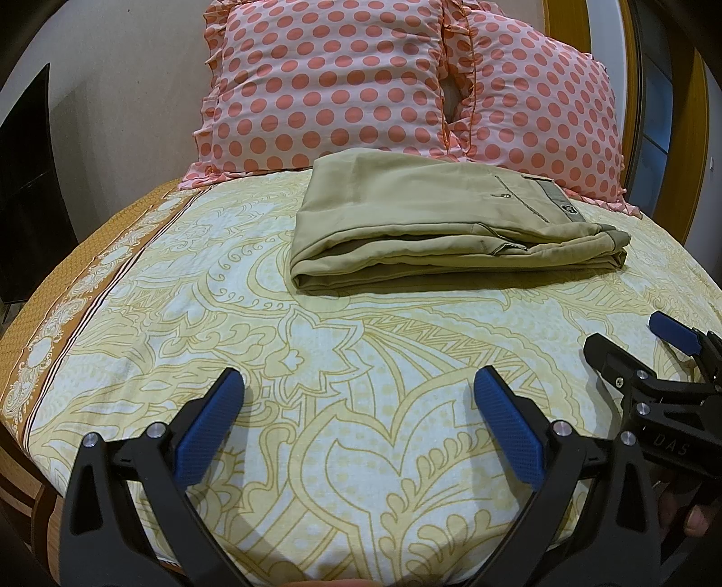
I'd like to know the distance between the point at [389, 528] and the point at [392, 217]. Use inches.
7.3 inches
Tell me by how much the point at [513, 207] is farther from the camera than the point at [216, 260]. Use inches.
1.4 inches
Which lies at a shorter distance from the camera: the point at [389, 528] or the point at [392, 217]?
the point at [389, 528]
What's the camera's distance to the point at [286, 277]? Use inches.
7.4 inches
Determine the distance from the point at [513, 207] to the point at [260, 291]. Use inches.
9.8 inches
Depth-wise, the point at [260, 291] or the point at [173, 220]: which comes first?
the point at [260, 291]
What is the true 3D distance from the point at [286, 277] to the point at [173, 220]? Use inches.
8.8 inches
